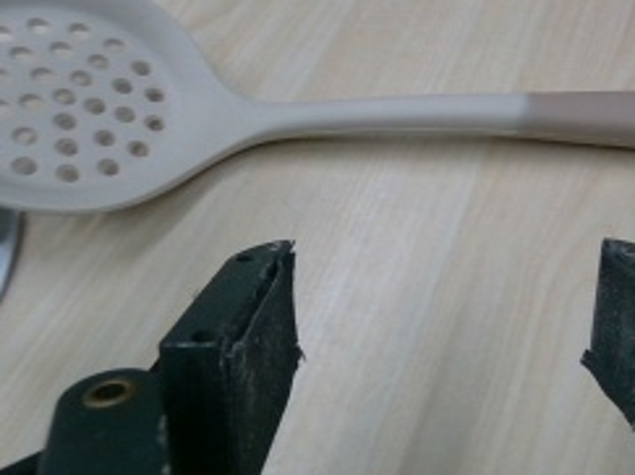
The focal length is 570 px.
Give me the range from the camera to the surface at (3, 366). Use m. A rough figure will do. about 0.19 metres
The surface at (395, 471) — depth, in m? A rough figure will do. about 0.16 metres
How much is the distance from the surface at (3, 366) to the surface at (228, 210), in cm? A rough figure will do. about 9 centimetres
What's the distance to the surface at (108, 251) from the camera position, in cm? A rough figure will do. about 21 centimetres
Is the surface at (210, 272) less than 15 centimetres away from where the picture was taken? nope
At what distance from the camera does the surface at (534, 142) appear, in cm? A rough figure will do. about 21 centimetres
